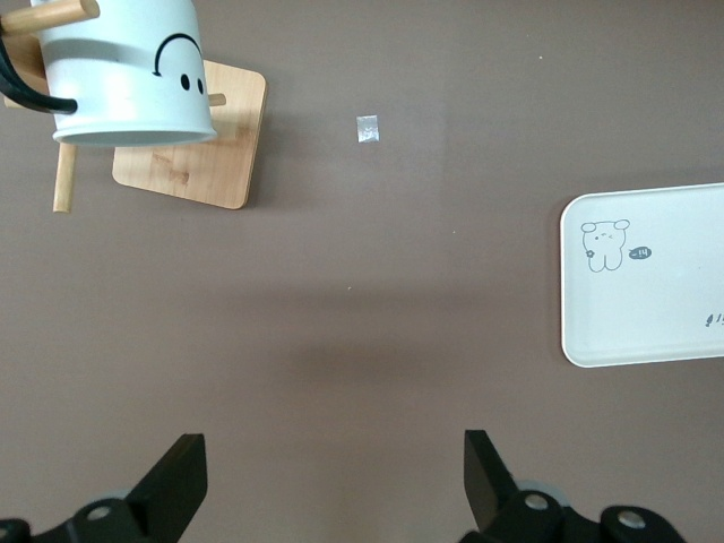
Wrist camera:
What's the z-distance of pixel (190, 352) from the camera? Roughly is fine.

~56 cm.

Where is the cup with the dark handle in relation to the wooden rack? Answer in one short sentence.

The cup is hanging on the wooden rack.

Between the small pale scrap at pixel (368, 130) and pixel (190, 352), what's the distance? Roughly is fine.

~36 cm.

Check whether the distance from the camera to pixel (585, 145) exceeds 30 cm.

Yes.

How much is the distance from pixel (427, 129) to pixel (242, 17)? Roughly is fine.

~25 cm.

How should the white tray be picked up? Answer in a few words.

Grip it by its raised rim.

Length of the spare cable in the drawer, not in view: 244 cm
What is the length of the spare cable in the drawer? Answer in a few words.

244 cm

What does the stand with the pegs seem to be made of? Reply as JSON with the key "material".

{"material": "wood"}

